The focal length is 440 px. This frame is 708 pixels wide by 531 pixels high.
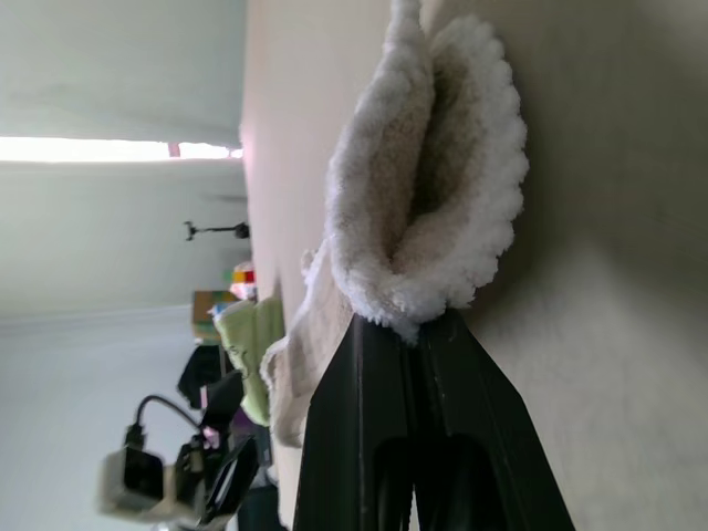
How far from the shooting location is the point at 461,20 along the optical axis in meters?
0.12

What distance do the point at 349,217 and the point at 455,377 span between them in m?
0.04

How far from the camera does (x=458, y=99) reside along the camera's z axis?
0.11m

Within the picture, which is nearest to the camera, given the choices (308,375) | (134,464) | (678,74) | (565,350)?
(678,74)

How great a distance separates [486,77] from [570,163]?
0.03 metres

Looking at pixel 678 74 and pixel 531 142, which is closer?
pixel 678 74

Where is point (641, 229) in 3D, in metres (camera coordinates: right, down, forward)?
(0.053, -0.006, 0.078)

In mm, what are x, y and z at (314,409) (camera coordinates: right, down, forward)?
(-5, 22, 65)

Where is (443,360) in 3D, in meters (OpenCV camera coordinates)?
(0.015, 0.015, 0.068)

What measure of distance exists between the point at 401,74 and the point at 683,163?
2.38 inches

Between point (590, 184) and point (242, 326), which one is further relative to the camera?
point (242, 326)

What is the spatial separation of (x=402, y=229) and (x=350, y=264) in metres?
0.03

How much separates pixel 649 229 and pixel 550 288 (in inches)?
0.96

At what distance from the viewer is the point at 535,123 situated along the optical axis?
98 millimetres

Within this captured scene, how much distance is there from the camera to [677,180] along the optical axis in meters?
0.07

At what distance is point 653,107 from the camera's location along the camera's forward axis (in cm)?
7.4

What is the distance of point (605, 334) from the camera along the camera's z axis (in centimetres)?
8.6

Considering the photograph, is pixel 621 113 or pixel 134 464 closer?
pixel 621 113

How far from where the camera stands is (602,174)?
0.08 metres

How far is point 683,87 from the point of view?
0.07 meters

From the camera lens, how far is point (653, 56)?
7.4 cm

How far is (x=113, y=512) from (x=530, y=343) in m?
0.35

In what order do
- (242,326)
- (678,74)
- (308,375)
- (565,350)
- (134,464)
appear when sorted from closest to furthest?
1. (678,74)
2. (565,350)
3. (308,375)
4. (134,464)
5. (242,326)
